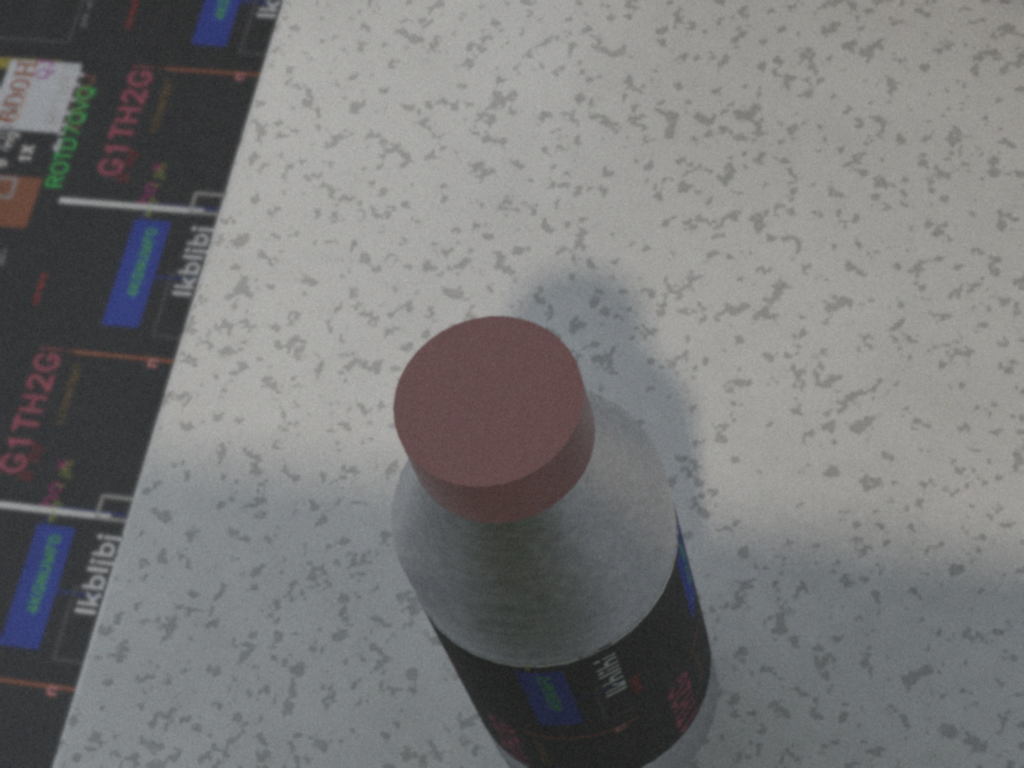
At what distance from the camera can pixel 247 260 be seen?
0.531 meters

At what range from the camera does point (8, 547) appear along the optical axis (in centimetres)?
138.5

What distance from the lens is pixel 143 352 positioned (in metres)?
1.435

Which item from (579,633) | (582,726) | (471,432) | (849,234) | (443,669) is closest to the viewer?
(471,432)

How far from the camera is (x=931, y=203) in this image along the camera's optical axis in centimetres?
50.6

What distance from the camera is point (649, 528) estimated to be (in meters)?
0.380

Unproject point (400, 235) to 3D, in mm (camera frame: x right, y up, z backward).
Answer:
(-25, 34, -527)

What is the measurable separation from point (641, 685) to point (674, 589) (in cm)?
2.2

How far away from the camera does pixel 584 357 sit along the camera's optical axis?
0.503 m

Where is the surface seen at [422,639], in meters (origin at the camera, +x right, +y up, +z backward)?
(-0.019, -0.053, -0.477)

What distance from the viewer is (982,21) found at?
52.7cm

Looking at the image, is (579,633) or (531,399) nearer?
(531,399)

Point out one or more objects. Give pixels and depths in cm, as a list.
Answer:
- bottle (548, 554): 36.8 cm

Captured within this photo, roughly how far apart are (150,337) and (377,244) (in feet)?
3.063

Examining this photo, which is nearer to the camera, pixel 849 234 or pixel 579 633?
pixel 579 633

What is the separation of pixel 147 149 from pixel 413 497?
1168mm

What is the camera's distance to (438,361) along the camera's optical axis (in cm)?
36.2

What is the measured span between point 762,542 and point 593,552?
0.360 ft
